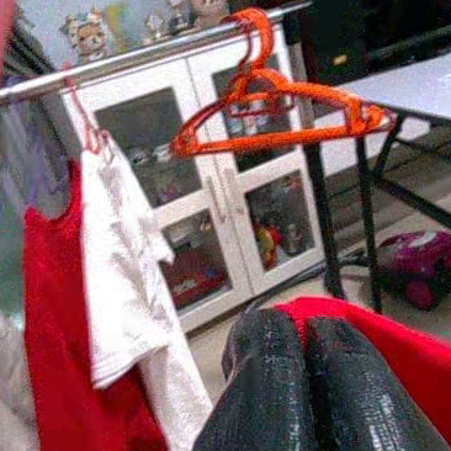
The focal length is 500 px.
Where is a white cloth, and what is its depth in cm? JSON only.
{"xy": [132, 317], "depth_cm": 60.1}
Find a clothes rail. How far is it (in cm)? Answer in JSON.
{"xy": [33, 88], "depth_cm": 58.6}
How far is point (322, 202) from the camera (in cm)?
79.9
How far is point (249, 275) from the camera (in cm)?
152.1
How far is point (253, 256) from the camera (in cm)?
150.6
